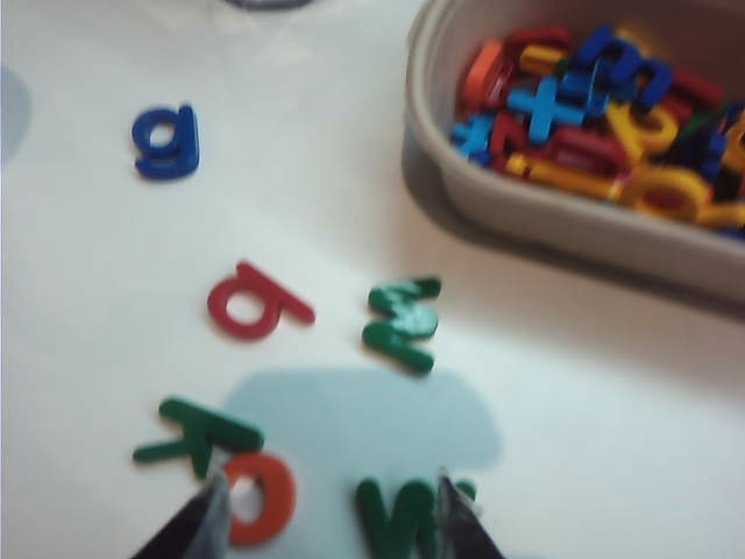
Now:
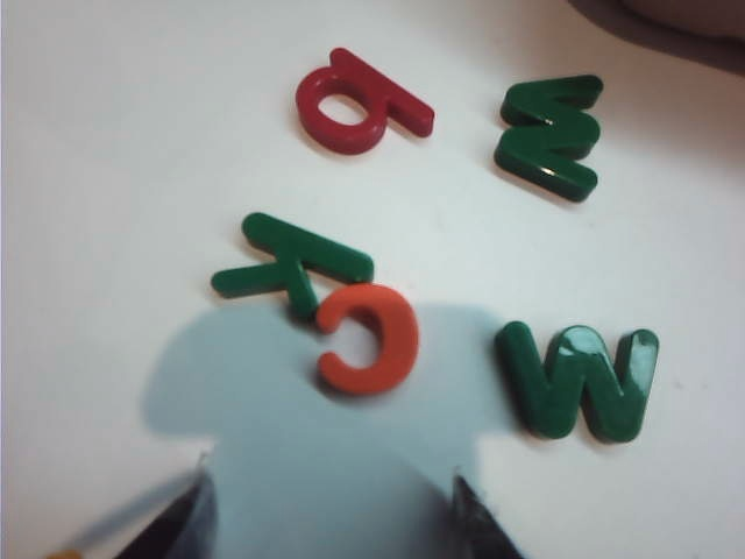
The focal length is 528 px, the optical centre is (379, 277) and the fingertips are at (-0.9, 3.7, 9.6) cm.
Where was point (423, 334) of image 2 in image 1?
[300, 490]
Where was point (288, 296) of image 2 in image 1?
[193, 464]
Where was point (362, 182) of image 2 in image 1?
[258, 365]
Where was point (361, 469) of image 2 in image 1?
out of view
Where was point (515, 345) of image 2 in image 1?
[367, 498]
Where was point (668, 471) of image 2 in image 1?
out of view
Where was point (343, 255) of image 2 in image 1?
[239, 430]
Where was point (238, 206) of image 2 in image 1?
[158, 389]
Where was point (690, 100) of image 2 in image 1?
[511, 290]
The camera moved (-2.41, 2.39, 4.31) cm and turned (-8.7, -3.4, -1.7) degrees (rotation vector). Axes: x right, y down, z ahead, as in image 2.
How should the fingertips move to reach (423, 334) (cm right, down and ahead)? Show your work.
In image 1: (300, 490)
Lens distortion: small
Without the rotation = (300, 490) rotated by (8.7, 3.4, 1.7) degrees = (330, 399)
Parallax in x = 330 − 423 = -93 px
Pixels from centre = 330 − 379 = -49 px
Depth = (focal length × move right − pixels from centre × move ahead) ÷ parallax = (528 × (-2.41) − (-49) × 4.31) ÷ (-93) = (-1272.48 − (-211.19)) ÷ (-93) = -1061.29 ÷ (-93) = 11.4 cm
Right of the camera = (x − centre x) × depth ÷ focal length = (423 − 379) × 11.4 ÷ 528 = 1.0 cm
Down from the camera = (y − centre y) × depth ÷ focal length = (334 − 277) × 11.4 ÷ 528 = 1.2 cm
From the fingertips = (right, down, depth) − fingertips = (1.0, 1.2, 11.4) − (-0.9, 3.7, 9.6) = (1.9, -2.5, 1.8) cm
Between the fingers? no
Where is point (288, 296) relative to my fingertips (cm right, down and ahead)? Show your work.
In image 1: (193, 464)
Lens distortion: small
Without the rotation = (193, 464) rotated by (8.7, 3.4, 1.7) degrees = (230, 370)
Parallax in y = 370 − 296 = 74 px
Pixels from centre = 370 − 277 = 93 px
Depth = (focal length × move down − pixels from centre × move ahead) ÷ parallax = (528 × 2.39 − 93 × 4.31) ÷ 74 = (1261.92 − 400.83) ÷ 74 = 861.09 ÷ 74 = 11.6 cm
Right of the camera = (x − centre x) × depth ÷ focal length = (288 − 379) × 11.6 ÷ 528 = -2.0 cm
Down from the camera = (y − centre y) × depth ÷ focal length = (296 − 277) × 11.6 ÷ 528 = 0.4 cm
From the fingertips = (right, down, depth) − fingertips = (-2.0, 0.4, 11.6) − (-0.9, 3.7, 9.6) = (-1.1, -3.3, 2.0) cm
Between the fingers? no
